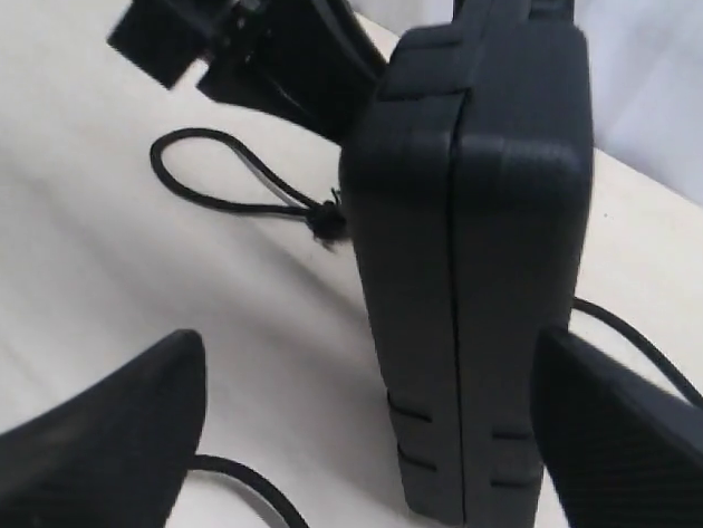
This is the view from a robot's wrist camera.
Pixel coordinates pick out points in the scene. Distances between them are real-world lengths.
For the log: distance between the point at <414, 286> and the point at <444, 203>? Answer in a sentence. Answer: A straight line from the point at <414, 286> to the point at <444, 203> would be 0.033 metres long.
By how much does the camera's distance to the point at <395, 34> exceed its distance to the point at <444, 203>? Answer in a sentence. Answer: With the point at <444, 203> set to zero depth, the point at <395, 34> sits at 0.456 metres.
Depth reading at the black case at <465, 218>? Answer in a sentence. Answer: As far as I can tell, the black case at <465, 218> is 0.133 metres from the camera.
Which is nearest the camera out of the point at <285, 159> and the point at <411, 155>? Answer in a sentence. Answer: Of the point at <411, 155> and the point at <285, 159>, the one nearer the lens is the point at <411, 155>.
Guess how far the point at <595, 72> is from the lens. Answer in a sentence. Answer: Looking through the camera, the point at <595, 72> is about 0.499 metres away.
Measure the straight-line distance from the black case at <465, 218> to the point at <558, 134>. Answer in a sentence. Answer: The actual distance between the black case at <465, 218> and the point at <558, 134> is close to 0.028 metres.
